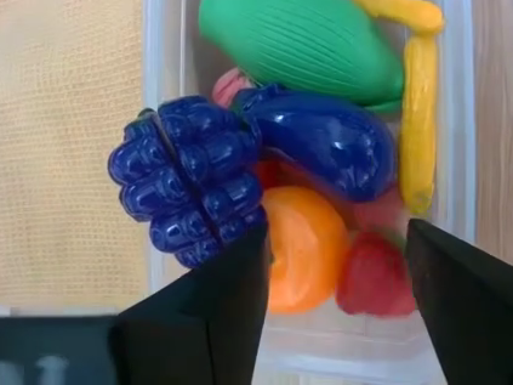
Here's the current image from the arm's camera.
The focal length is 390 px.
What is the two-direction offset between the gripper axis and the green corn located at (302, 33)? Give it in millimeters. The gripper should go 9 millimeters left and 53 millimeters up.
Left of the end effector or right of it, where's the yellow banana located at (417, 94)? Pretty sure it's right.
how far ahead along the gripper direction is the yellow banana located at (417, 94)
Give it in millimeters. About 45 millimeters along the axis.
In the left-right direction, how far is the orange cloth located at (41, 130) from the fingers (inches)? I'd say 5.7 inches left.
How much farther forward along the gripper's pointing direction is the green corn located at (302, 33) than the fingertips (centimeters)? Looks like 5.9 centimeters.
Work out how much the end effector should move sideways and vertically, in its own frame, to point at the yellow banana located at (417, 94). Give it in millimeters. It's 32 millimeters right and 33 millimeters up.
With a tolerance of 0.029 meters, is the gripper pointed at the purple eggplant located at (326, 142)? yes
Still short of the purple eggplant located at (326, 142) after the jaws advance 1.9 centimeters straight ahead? yes
